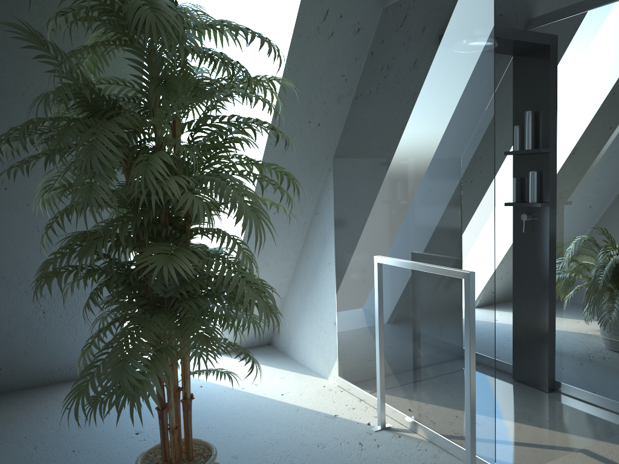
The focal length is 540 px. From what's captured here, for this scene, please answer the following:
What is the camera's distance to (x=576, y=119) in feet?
9.30

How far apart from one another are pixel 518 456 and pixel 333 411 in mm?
949

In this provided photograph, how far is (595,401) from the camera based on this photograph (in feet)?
9.34

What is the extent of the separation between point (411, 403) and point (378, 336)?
0.37m

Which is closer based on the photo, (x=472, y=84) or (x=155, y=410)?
(x=472, y=84)

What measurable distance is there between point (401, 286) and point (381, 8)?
1358mm

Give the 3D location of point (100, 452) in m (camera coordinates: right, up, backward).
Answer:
(-0.97, -1.03, -2.50)

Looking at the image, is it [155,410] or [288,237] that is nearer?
[155,410]

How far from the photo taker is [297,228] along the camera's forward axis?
3399 mm

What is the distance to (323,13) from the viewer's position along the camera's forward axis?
250 cm

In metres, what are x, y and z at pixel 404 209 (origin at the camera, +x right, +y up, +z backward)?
(0.45, 0.11, -2.56)

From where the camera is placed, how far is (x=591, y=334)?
2.84 meters

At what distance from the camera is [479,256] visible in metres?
2.16

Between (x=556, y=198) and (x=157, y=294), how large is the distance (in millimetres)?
2246

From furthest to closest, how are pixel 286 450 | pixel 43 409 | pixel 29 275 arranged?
1. pixel 43 409
2. pixel 29 275
3. pixel 286 450

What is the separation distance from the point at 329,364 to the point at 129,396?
5.92 feet

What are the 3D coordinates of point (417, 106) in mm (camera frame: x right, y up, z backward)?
(489, 568, -2428)

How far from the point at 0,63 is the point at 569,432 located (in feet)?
9.72

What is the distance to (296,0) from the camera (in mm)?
2450

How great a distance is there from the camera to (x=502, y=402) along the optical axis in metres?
2.94

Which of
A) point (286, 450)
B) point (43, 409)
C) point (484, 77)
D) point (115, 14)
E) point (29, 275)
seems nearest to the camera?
point (115, 14)

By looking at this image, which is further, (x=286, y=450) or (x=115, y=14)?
(x=286, y=450)

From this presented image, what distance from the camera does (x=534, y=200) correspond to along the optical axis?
2.98 meters
